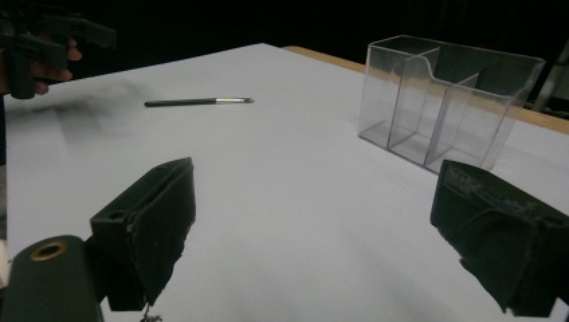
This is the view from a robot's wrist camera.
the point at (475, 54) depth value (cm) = 26.5
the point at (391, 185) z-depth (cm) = 26.4
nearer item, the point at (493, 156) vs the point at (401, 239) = point at (401, 239)
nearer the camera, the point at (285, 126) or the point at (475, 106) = point at (475, 106)
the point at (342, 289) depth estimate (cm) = 18.3
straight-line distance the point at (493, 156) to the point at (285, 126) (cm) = 21.4
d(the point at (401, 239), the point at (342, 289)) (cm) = 6.3
